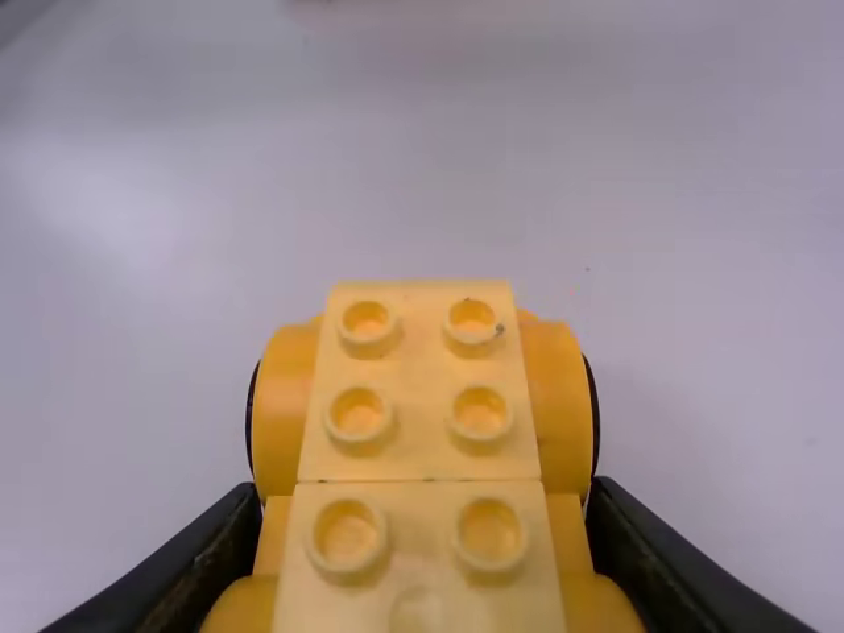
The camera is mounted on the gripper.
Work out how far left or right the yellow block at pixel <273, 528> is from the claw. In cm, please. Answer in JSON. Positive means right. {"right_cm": -2.3}
